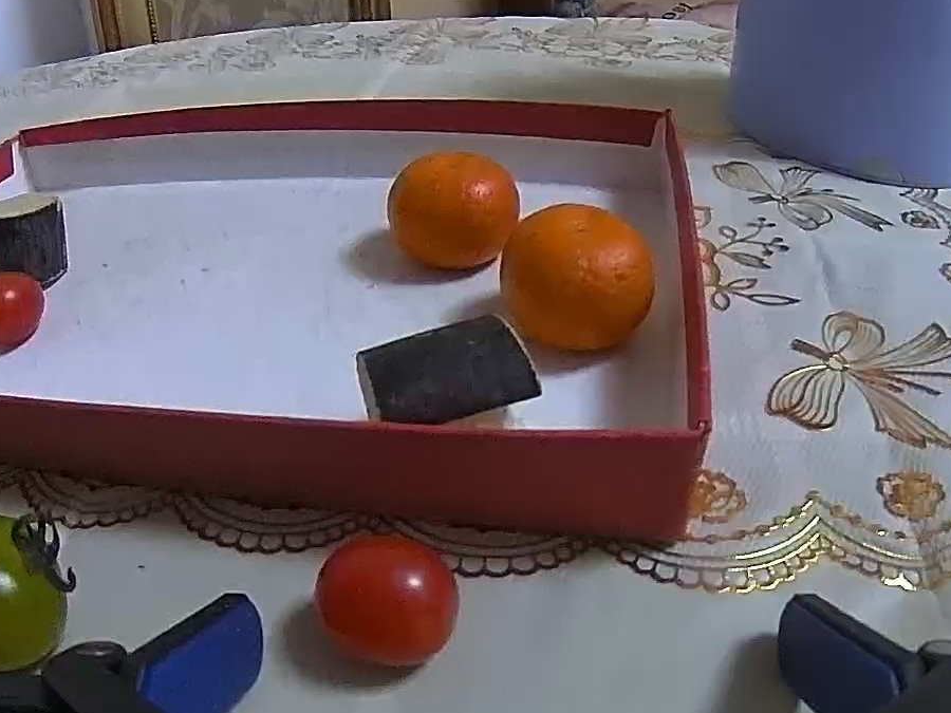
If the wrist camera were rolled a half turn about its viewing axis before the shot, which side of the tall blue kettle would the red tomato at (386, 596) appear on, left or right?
Right
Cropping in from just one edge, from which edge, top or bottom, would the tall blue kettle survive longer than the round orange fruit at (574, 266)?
Bottom
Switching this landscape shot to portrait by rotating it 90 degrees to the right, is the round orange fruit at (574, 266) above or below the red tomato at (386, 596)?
Below
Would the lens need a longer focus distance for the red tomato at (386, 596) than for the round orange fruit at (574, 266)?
No
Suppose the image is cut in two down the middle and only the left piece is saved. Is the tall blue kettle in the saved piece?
No
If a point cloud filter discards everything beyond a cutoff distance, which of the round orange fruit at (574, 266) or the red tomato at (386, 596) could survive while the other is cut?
The red tomato
